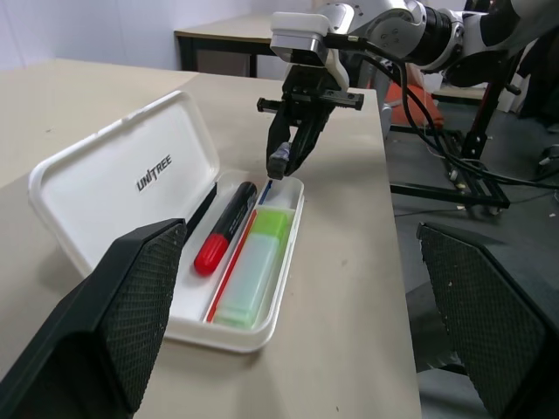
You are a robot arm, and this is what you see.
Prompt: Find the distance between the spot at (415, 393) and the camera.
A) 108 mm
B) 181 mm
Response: B) 181 mm

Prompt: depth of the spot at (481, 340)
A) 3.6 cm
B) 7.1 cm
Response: B) 7.1 cm

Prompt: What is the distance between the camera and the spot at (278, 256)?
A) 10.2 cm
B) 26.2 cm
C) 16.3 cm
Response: B) 26.2 cm

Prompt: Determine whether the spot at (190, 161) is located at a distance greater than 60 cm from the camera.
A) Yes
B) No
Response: B) No

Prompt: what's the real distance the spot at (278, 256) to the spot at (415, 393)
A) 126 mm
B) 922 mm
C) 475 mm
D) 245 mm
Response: A) 126 mm

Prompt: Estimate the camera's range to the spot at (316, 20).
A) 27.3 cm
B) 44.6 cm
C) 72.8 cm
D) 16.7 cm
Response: A) 27.3 cm

